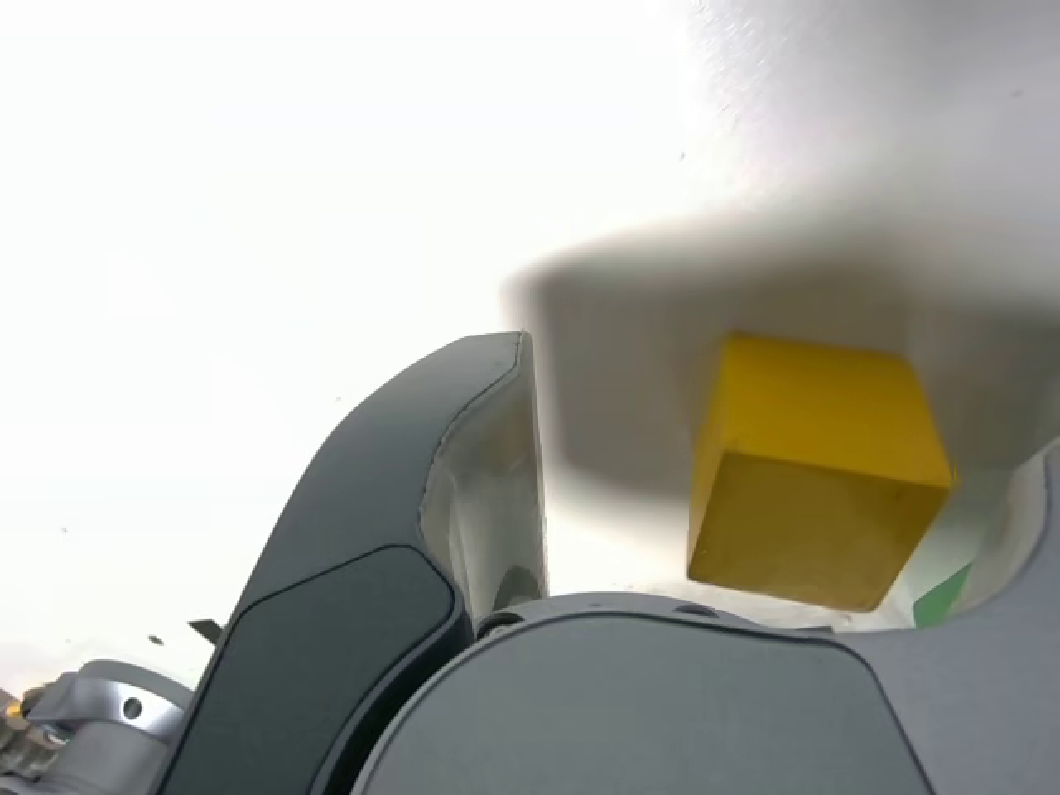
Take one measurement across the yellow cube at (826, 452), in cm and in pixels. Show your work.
Actual size ≈ 5.4 cm
Edge pixels: (798, 600), (846, 350)
Apparent size = sqrt((846 - 798)^2 + (600 - 350)^2) = 255 px
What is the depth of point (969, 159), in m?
0.114
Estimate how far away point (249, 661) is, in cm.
6.5
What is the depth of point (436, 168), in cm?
13.9
